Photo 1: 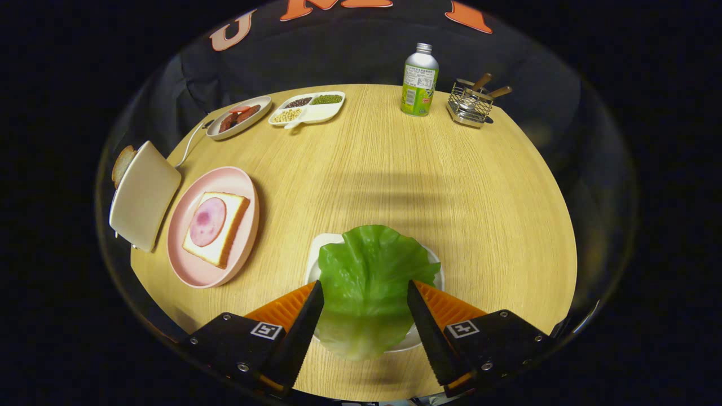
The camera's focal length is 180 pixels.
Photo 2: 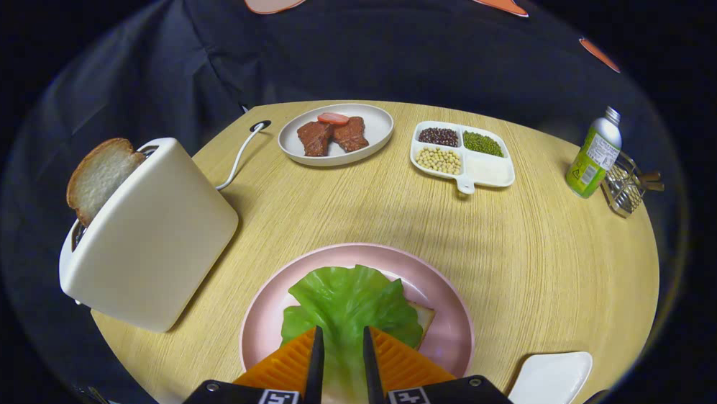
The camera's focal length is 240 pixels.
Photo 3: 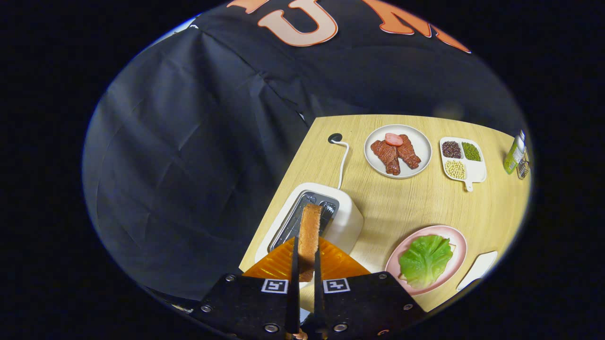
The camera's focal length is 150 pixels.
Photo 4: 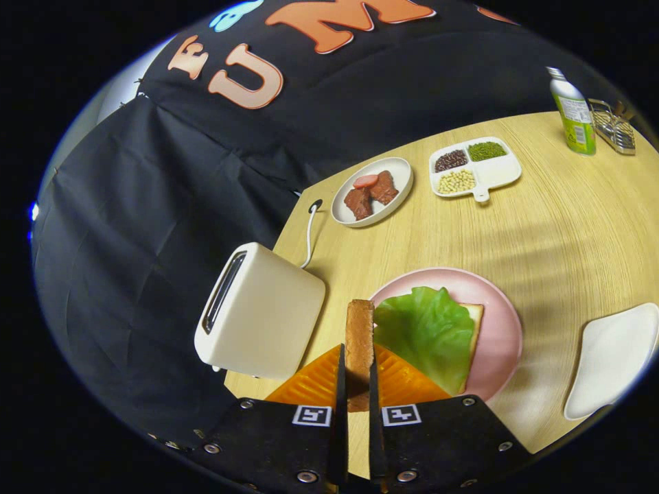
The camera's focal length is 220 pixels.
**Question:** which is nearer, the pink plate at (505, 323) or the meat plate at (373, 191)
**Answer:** The pink plate

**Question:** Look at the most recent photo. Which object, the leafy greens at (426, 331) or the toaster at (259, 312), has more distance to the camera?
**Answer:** The toaster

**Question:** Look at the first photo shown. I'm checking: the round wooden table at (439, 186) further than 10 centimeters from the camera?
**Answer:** Yes

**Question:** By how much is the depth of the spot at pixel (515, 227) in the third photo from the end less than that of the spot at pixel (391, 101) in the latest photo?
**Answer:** 26.5 centimeters

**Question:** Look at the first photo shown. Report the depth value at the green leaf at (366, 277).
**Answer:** Around 13.7 centimeters

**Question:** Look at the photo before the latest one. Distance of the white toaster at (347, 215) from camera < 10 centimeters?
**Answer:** No

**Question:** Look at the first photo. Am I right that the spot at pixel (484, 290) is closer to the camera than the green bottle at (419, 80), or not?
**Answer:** Yes

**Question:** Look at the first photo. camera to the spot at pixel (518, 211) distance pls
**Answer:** Around 21.7 centimeters

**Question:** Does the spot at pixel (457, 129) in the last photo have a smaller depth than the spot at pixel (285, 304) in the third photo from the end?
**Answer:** No

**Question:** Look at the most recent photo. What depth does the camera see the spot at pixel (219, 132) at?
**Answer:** Around 85.7 centimeters

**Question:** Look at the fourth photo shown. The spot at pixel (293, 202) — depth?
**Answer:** Around 114.6 centimeters

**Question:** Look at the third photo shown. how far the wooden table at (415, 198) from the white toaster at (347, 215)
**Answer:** Around 23.0 centimeters

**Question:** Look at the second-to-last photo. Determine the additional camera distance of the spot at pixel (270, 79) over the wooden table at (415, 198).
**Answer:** Around 41.8 centimeters

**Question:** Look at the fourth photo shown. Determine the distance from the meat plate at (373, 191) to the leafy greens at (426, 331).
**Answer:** Around 35.4 centimeters

